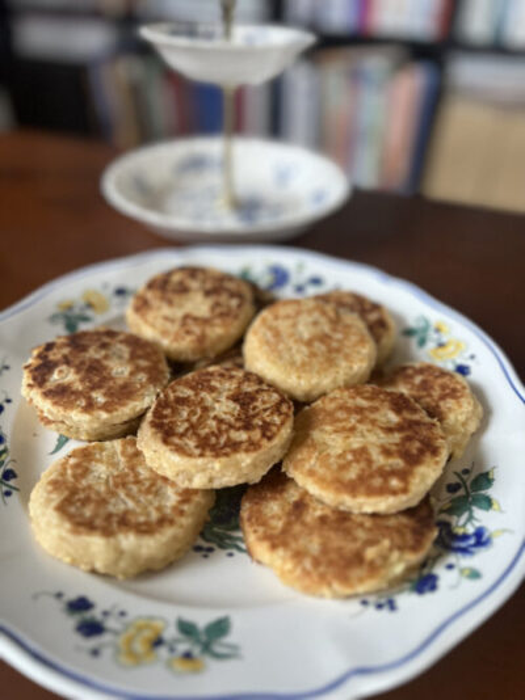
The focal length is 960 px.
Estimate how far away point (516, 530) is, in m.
0.362
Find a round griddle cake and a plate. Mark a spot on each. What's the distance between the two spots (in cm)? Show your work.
Round griddle cake: pixel (330, 539), depth ~ 36.3 cm
Plate: pixel (198, 189), depth ~ 61.2 cm
Gap across the image ~ 18.6 cm
Depth gap = 61.2 - 36.3 = 24.9 cm
Straight-line distance = sqrt(gap across the image**2 + depth gap**2) = sqrt(18.6**2 + 24.9**2) = 31.1 cm
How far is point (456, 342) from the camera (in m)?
0.451
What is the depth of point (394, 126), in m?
0.847
